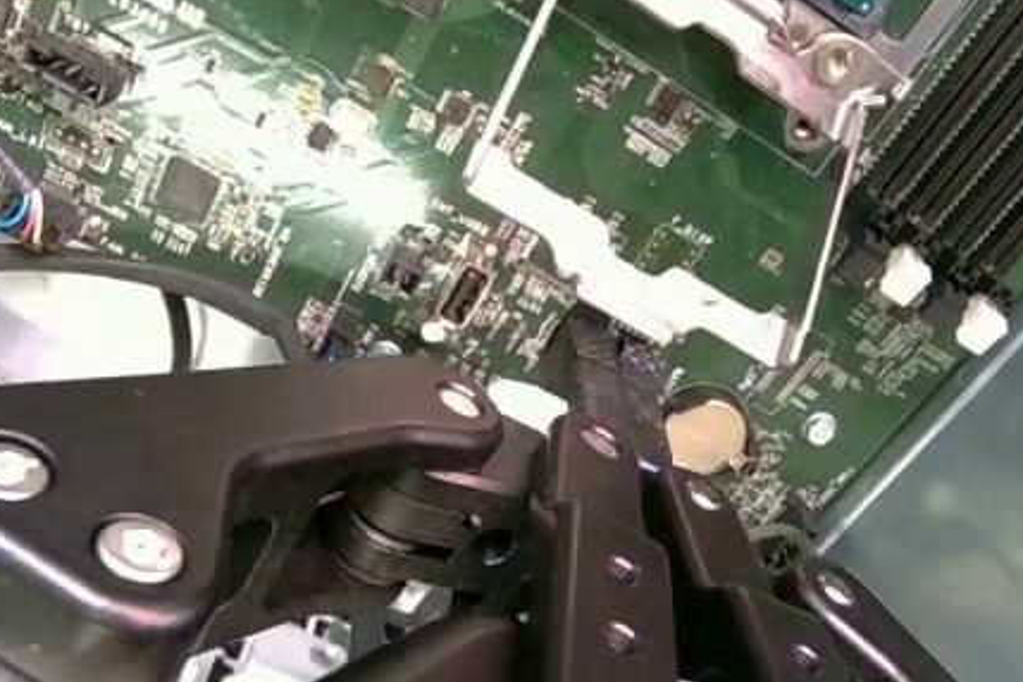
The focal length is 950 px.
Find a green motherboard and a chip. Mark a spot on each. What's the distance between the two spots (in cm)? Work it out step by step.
Green motherboard: at (273, 129), depth ~ 18.6 cm
Chip: at (189, 189), depth ~ 19.2 cm
Difference across the image ~ 2.1 cm
Depth difference = 19.2 - 18.6 = 0.6 cm
Total distance = sqrt(difference across the image**2 + depth difference**2) = sqrt(2.1**2 + 0.6**2) = 2.2 cm
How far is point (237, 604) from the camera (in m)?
0.097
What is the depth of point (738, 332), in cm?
20.4
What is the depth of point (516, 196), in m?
0.192
